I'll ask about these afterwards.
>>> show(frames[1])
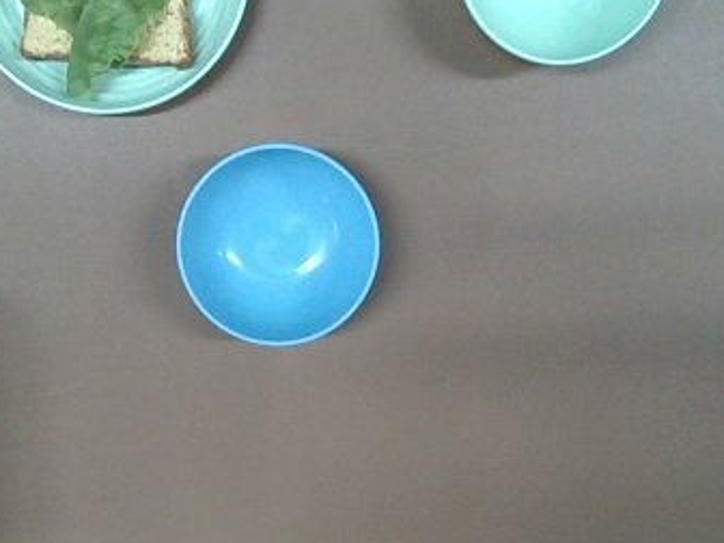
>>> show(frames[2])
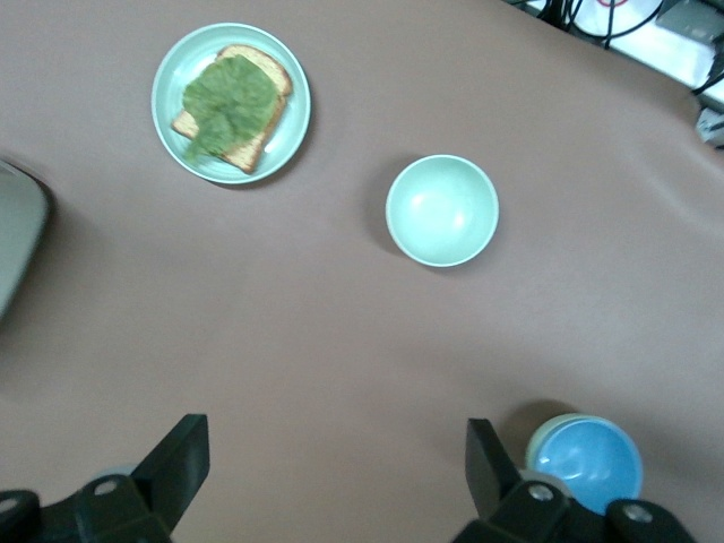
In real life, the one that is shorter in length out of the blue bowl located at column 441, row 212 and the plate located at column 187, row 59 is the blue bowl.
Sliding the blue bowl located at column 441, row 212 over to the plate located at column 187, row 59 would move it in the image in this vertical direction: up.
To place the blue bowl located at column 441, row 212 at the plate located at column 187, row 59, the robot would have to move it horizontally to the left in the image.
